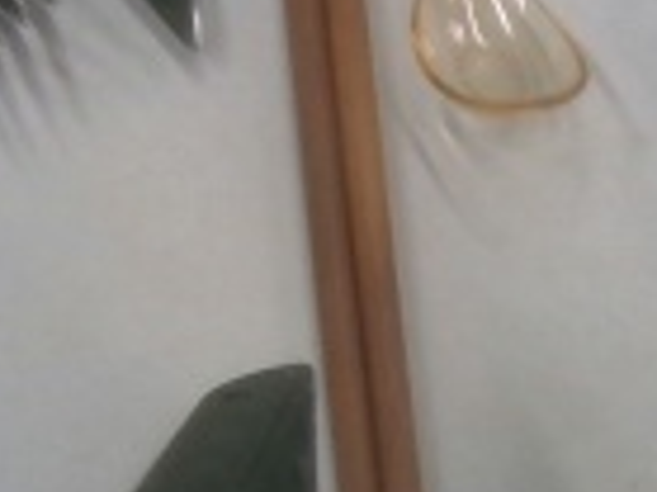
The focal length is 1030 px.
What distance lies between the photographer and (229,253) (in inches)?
6.88

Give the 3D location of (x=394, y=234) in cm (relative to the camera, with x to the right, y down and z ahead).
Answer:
(1.2, -0.2, 17.2)

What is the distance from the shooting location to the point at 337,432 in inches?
6.25

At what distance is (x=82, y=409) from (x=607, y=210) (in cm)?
9.1

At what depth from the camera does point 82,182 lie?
0.602 ft

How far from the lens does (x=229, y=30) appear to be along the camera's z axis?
0.193m

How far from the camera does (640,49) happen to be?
18.0cm

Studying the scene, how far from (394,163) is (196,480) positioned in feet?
0.343

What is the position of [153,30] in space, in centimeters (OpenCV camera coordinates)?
(-3.0, -3.8, 19.5)

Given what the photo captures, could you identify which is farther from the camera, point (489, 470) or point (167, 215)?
point (167, 215)

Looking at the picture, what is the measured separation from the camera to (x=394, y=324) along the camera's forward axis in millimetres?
165

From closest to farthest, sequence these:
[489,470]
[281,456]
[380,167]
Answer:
[281,456] < [489,470] < [380,167]

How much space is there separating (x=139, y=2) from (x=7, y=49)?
0.025 metres

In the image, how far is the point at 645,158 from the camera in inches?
6.75

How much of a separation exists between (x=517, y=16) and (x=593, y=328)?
2.36 inches

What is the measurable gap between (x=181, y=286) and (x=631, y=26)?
90 mm

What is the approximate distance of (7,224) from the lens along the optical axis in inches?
7.18

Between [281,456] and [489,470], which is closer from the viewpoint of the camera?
[281,456]

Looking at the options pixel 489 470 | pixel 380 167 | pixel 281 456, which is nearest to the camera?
pixel 281 456

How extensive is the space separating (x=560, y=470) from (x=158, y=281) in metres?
0.072

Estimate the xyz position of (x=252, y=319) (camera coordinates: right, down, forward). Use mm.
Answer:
(-12, 12, 169)

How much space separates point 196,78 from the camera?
0.189 metres
